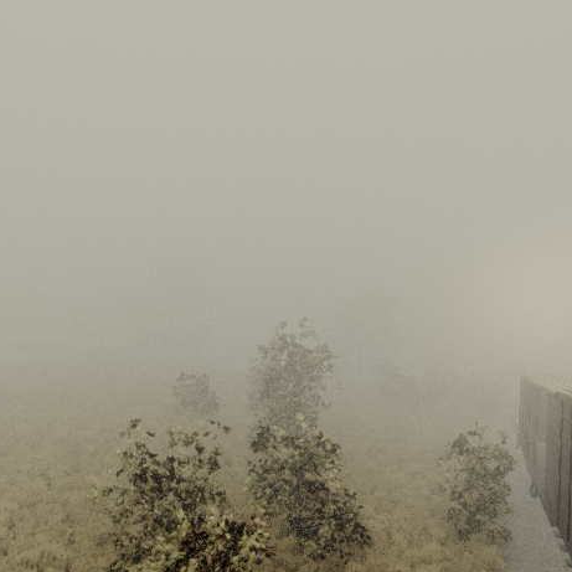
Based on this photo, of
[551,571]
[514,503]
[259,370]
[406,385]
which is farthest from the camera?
[406,385]

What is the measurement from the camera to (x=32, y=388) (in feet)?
91.1

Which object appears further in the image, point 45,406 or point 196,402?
point 196,402

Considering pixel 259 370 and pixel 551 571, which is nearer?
pixel 551 571

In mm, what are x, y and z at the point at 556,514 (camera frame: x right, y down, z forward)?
(7410, 6335, 11171)

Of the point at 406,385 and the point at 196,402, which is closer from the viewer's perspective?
the point at 196,402

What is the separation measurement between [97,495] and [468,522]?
482 inches

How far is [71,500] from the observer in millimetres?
11811

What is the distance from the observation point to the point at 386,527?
43.2 feet

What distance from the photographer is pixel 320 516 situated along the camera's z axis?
1076 cm

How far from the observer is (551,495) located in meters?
12.0

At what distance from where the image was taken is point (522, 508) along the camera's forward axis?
15.8 meters

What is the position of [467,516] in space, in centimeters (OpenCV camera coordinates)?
(571, 738, 1273)

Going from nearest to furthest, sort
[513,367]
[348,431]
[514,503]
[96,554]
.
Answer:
[96,554] → [514,503] → [348,431] → [513,367]

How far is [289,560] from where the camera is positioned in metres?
10.1

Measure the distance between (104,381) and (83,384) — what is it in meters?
1.79

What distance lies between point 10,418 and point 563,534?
23825 millimetres

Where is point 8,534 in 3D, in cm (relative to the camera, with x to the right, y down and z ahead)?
(-758, 678, 1020)
